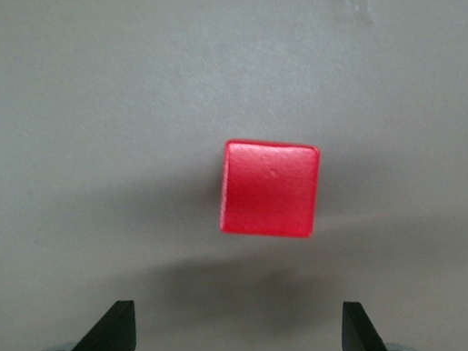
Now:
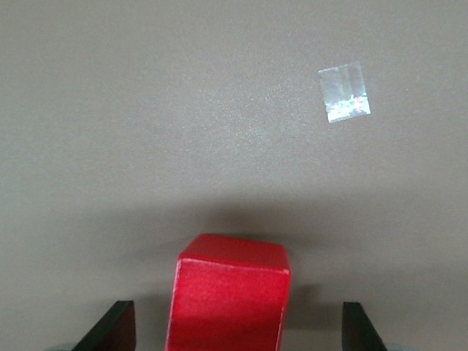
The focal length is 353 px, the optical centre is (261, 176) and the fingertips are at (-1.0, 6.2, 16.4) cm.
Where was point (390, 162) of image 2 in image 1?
[392, 65]
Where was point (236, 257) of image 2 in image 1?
[273, 143]
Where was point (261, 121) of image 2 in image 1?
[278, 34]
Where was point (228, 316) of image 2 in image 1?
[271, 190]
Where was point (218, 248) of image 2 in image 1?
[257, 139]
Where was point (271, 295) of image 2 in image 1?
[305, 169]
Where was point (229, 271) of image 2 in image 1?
[269, 151]
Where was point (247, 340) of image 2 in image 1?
[287, 209]
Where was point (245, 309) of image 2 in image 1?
[284, 183]
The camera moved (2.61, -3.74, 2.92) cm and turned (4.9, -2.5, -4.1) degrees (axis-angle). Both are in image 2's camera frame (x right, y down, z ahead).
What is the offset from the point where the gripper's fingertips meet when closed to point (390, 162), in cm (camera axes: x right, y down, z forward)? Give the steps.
Same point in image 1: (392, 65)
Lens distortion: small
Corrected for the turn = (392, 65) rotated by (-4.9, 2.5, 4.1) degrees = (413, 106)
Parallax in y = 106 - 162 = -56 px
Pixels from centre = 106 - 176 = -70 px
Depth = (focal length · move down - pixels from centre · move ahead) / parallax = (353 · (-3.74) - (-70) · 2.92) / (-56) = (-1320.22 - (-204.4)) / (-56) = -1115.82 / (-56) = 19.9 cm
Right of the camera = (x - centre x) · depth / focal length = (390 - 261) · 19.9 / 353 = 7.3 cm
Down from the camera = (y - centre y) · depth / focal length = (162 - 176) · 19.9 / 353 = -0.8 cm
Offset = (right, down, depth) - fingertips = (7.3, -0.8, 19.9) - (-1.0, 6.2, 16.4) = (8.3, -7.0, 3.5) cm
Would the fingertips close on that exact spot? no
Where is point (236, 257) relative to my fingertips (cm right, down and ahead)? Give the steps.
Same point in image 1: (273, 143)
Lens distortion: small
Corrected for the turn = (273, 143) rotated by (-4.9, 2.5, 4.1) degrees = (290, 175)
Parallax in y = 175 - 257 = -82 px
Pixels from centre = 175 - 176 = -1 px
Depth = (focal length · move down - pixels from centre · move ahead) / parallax = (353 · (-3.74) - (-1) · 2.92) / (-82) = (-1320.22 - (-2.92)) / (-82) = -1317.3 / (-82) = 16.1 cm
Right of the camera = (x - centre x) · depth / focal length = (236 - 261) · 16.1 / 353 = -1.1 cm
Down from the camera = (y - centre y) · depth / focal length = (257 - 176) · 16.1 / 353 = 3.7 cm
Offset = (right, down, depth) - fingertips = (-1.1, 3.7, 16.1) - (-1.0, 6.2, 16.4) = (-0.1, -2.5, -0.3) cm
Would the fingertips close on that exact spot? no
